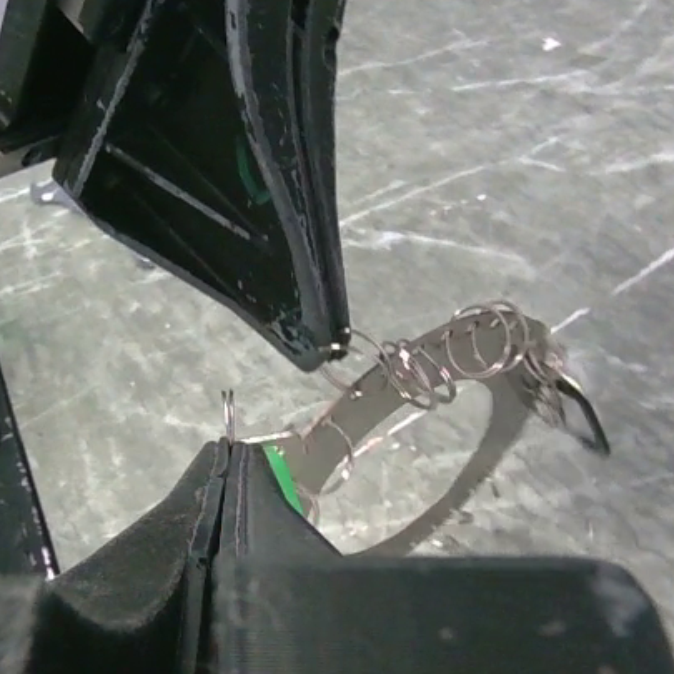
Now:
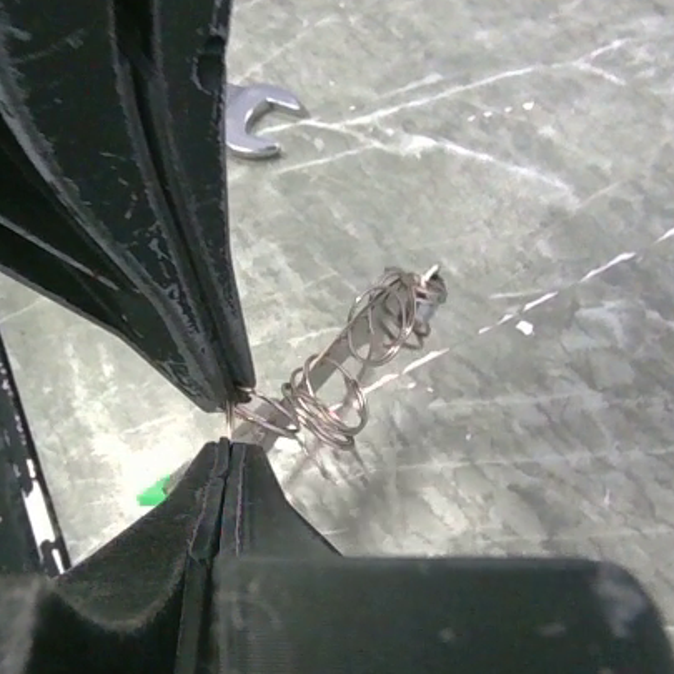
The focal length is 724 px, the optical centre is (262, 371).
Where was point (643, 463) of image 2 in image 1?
[621, 496]
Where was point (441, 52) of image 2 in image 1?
[402, 163]
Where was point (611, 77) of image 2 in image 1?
[552, 166]
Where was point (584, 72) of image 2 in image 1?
[528, 165]
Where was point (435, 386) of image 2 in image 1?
[417, 445]
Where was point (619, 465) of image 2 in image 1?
[599, 499]
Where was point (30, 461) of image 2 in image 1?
[45, 550]
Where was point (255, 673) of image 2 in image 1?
on the gripper
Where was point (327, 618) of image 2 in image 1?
on the gripper
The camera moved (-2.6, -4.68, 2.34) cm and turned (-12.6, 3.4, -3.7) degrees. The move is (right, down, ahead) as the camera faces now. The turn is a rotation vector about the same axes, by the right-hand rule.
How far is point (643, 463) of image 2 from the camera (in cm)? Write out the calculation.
Match in image 1: (621, 496)
Lens distortion: small
Without the rotation = (621, 496) rotated by (12.6, -3.4, 3.7) degrees = (560, 355)
Shift in y = 355 - 463 = -108 px
Pixels from centre = 355 - 371 = -16 px
Depth = (focal length * move down - pixels from centre * move ahead) / shift = (724 * (-4.68) - (-16) * 2.34) / (-108) = (-3388.32 - (-37.44)) / (-108) = -3350.88 / (-108) = 31.0 cm
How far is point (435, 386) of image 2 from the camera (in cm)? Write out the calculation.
Match in image 1: (417, 445)
Lens distortion: small
Without the rotation = (417, 445) rotated by (12.6, -3.4, 3.7) degrees = (373, 294)
Shift in y = 294 - 386 = -92 px
Pixels from centre = 294 - 371 = -77 px
Depth = (focal length * move down - pixels from centre * move ahead) / shift = (724 * (-4.68) - (-77) * 2.34) / (-92) = (-3388.32 - (-180.18)) / (-92) = -3208.14 / (-92) = 34.9 cm
